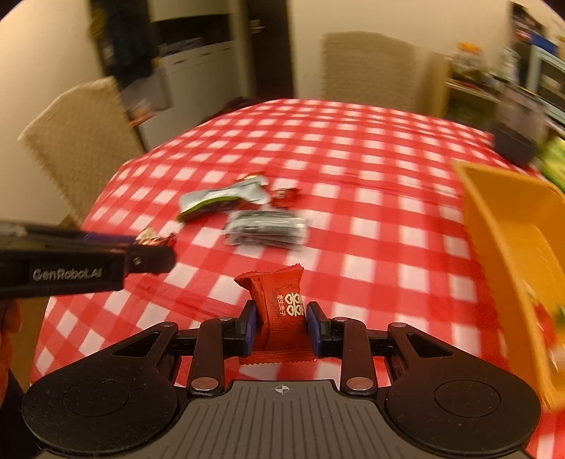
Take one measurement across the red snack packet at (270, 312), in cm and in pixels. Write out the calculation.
True span: about 4.7 cm
Endpoints: (266, 273), (277, 362)
Span in the image = sqrt((277 - 266)^2 + (362 - 273)^2) = 90 px
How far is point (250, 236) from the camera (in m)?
0.260
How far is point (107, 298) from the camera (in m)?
0.231
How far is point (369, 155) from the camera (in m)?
0.384
